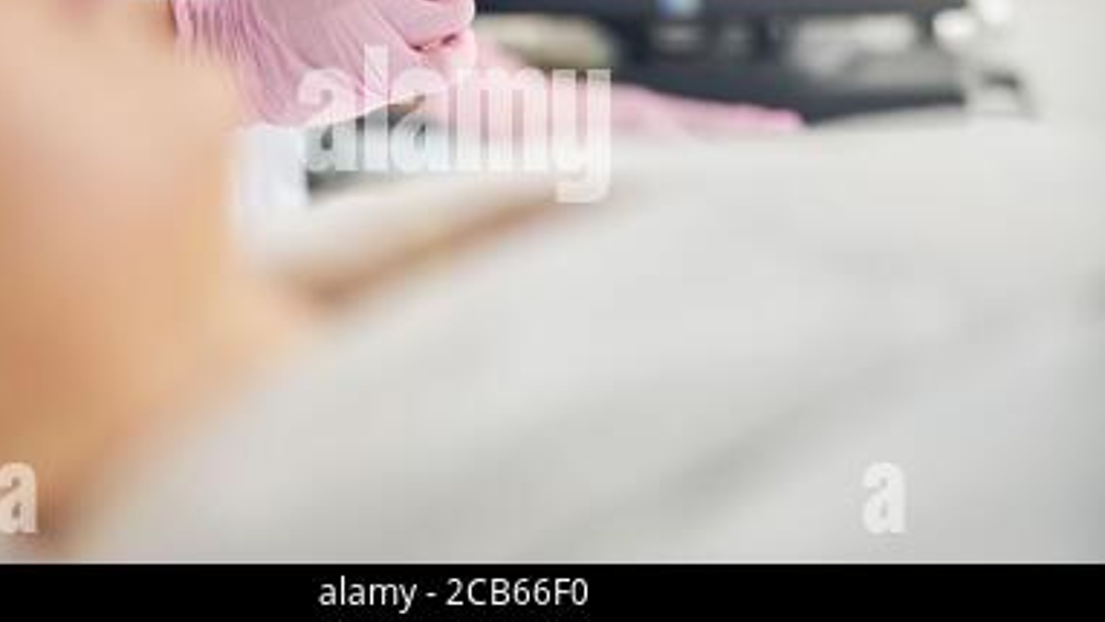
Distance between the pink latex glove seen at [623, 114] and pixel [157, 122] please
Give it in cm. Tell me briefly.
Approximately 24.3 centimetres.

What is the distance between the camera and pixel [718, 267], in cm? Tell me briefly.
Somewhere near 84.6 centimetres.

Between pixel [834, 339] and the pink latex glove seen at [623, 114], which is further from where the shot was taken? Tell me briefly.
That would be the pink latex glove seen at [623, 114].

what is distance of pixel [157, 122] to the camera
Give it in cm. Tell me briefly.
It's roughly 84.0 centimetres from the lens.

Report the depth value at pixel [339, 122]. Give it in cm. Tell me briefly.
Maybe 94.1 centimetres.

